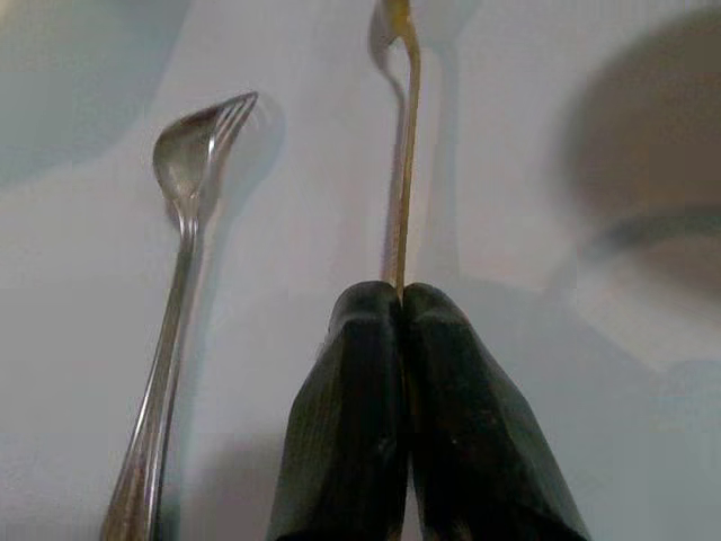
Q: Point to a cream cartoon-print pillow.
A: I can't see the cream cartoon-print pillow here.
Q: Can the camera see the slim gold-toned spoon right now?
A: yes
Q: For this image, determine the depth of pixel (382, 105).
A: 5.5 inches
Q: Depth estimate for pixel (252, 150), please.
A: 6.1 inches
